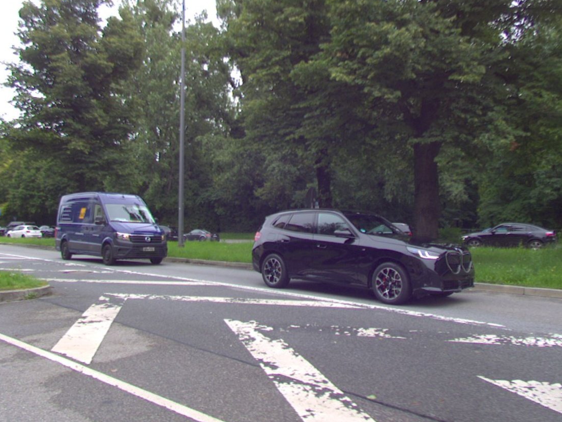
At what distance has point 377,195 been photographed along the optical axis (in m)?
46.1

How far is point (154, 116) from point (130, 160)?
80.0 ft

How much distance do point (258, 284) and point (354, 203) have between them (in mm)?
36083

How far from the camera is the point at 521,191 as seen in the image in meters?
42.2

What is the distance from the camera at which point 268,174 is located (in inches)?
1915

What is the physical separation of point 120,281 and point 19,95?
63.7 feet

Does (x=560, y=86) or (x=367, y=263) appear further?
(x=560, y=86)

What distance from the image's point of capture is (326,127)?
16.8 metres

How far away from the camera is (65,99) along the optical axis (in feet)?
88.2

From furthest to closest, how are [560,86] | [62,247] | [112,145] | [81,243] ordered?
[112,145], [62,247], [81,243], [560,86]

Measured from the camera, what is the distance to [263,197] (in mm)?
54869

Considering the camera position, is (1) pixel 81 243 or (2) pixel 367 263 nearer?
(2) pixel 367 263

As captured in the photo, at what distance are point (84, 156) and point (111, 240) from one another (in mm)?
13586

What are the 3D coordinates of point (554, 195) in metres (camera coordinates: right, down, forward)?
(18.63, -1.03, 35.29)

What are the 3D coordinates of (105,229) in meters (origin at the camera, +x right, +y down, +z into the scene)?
(-5.98, 0.62, 17.07)

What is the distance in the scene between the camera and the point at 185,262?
18.8 m

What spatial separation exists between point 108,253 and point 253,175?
34967 millimetres

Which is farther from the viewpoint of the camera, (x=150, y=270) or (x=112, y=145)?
(x=112, y=145)

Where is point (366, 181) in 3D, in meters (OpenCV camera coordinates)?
(7.81, -2.64, 46.56)

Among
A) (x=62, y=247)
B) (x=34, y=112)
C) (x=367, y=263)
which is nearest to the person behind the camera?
(x=367, y=263)

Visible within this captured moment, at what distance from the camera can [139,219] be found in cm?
1877

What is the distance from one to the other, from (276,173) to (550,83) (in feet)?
106

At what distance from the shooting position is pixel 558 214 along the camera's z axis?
44493mm
